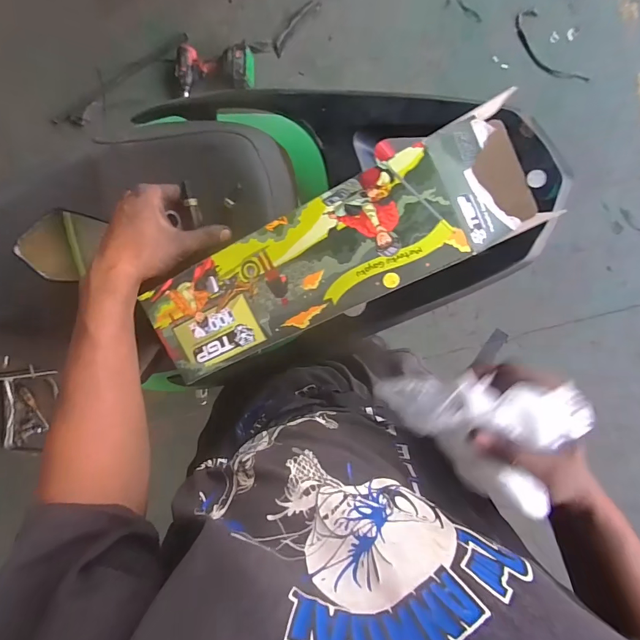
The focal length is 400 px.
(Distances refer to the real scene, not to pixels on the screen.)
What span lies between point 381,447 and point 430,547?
0.377ft

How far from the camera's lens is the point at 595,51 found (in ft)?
3.70

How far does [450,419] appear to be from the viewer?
300 millimetres

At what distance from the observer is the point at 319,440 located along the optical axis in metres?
0.34

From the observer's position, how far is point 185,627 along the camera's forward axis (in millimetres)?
205

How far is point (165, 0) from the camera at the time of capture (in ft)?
4.06

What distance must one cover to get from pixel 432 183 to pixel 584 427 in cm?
21.4

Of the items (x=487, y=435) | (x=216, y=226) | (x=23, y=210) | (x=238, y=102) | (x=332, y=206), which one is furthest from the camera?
(x=23, y=210)

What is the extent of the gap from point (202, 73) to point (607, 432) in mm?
1695

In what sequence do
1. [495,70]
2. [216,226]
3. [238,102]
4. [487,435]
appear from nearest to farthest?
[487,435] < [216,226] < [238,102] < [495,70]

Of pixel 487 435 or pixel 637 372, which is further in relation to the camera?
pixel 637 372

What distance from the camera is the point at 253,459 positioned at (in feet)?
1.12

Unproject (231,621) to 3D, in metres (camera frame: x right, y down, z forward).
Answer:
(-0.044, 0.151, 0.201)

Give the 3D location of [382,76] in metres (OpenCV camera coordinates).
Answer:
(0.193, -0.754, 1.231)

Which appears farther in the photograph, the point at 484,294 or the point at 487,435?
the point at 484,294

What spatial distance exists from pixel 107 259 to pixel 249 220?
15.2cm

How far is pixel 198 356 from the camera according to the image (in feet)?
1.29

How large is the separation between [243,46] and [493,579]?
4.525 ft

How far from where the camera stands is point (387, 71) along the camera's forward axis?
1.23 m

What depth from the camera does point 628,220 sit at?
1.18 m

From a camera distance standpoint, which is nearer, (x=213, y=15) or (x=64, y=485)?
(x=64, y=485)

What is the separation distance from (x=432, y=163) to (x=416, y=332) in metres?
0.98

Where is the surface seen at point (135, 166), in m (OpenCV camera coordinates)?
(-0.225, -0.187, 0.482)
